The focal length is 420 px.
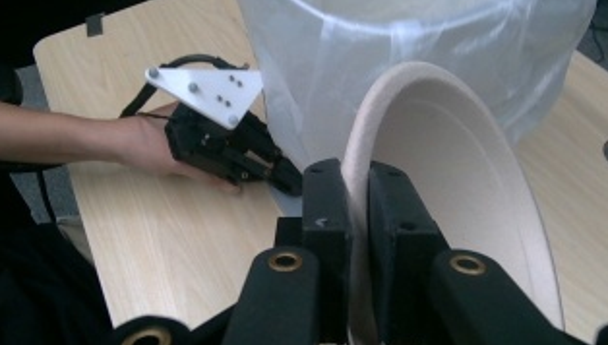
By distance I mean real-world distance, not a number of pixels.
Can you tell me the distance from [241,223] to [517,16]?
29.7cm

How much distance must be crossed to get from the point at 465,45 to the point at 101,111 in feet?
1.449

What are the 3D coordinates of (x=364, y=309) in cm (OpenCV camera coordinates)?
(1.2, 2.7, 8.5)

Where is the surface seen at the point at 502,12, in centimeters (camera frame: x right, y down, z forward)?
(9.4, -7.6, 19.6)

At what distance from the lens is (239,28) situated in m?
0.576

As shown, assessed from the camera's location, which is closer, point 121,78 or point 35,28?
point 121,78

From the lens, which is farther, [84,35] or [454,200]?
[84,35]

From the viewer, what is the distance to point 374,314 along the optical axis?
0.276ft

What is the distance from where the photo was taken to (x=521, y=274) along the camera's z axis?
0.636 feet

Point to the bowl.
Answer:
[461, 183]

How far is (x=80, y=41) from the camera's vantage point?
0.578 meters

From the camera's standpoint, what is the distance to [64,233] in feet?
1.637

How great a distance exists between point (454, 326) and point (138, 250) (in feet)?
1.274

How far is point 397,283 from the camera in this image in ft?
0.249

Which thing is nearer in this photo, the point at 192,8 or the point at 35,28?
the point at 192,8

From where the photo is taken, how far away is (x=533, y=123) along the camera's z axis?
0.290 metres

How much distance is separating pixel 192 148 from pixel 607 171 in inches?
15.94

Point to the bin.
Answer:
[413,18]

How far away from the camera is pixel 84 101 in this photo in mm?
514
